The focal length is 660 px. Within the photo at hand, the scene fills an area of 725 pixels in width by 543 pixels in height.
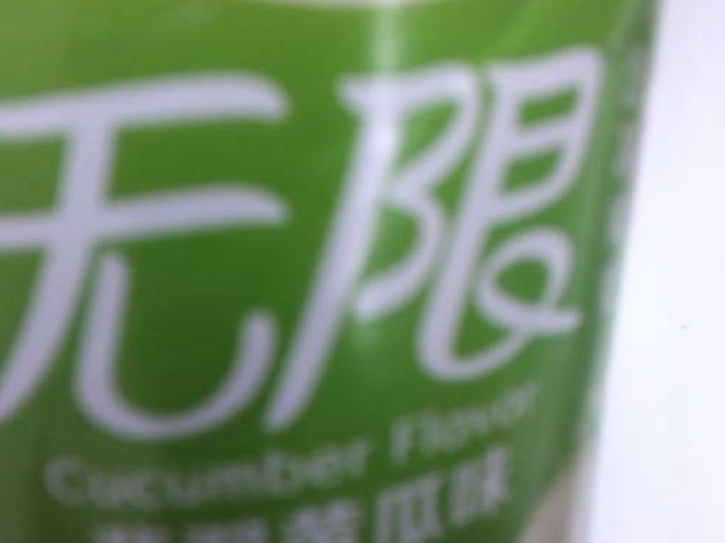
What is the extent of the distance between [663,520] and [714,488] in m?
0.023

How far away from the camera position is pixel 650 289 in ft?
0.851

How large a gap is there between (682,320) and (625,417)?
0.144 ft

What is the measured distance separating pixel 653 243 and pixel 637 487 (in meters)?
0.095

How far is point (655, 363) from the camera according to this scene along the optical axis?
10.14 inches

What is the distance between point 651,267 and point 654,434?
65mm

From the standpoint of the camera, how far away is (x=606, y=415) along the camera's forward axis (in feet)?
0.854

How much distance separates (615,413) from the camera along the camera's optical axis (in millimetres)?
260

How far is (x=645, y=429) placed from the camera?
0.257 m

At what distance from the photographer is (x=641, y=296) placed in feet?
0.852

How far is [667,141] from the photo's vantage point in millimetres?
261

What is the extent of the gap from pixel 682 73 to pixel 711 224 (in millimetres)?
61

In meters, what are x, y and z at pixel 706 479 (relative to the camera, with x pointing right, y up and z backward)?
(0.131, -0.079, -0.252)

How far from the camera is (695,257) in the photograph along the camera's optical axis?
0.256 m

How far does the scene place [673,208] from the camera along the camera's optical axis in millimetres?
259

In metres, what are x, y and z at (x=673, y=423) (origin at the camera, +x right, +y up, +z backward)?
(0.120, -0.059, -0.255)

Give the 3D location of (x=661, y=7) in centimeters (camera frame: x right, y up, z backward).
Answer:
(11.8, 10.4, -26.1)

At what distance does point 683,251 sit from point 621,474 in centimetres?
9.0
